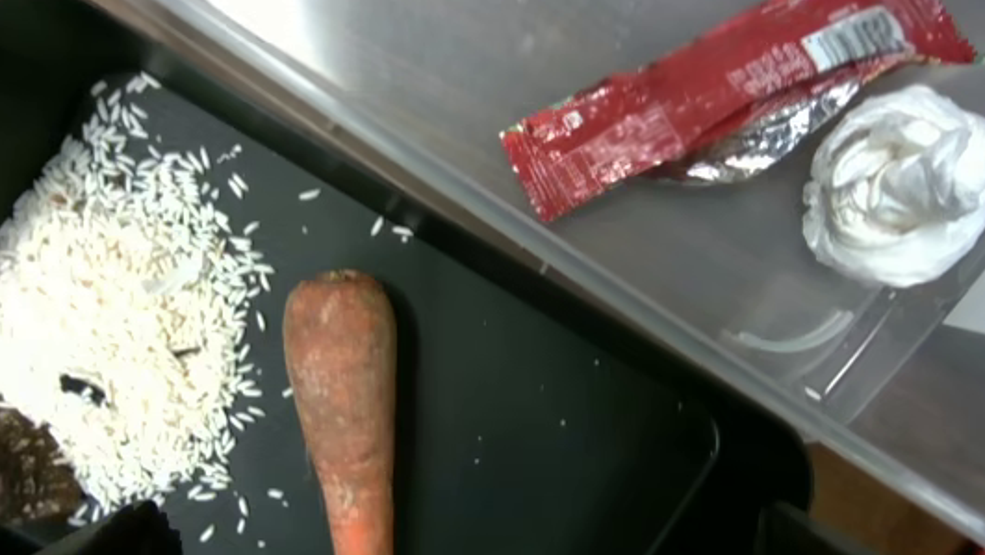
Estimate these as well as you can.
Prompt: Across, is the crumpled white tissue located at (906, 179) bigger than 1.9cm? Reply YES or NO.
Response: YES

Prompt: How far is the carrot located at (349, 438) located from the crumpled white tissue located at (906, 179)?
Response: 17cm

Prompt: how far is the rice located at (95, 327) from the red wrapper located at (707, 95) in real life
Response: 21cm

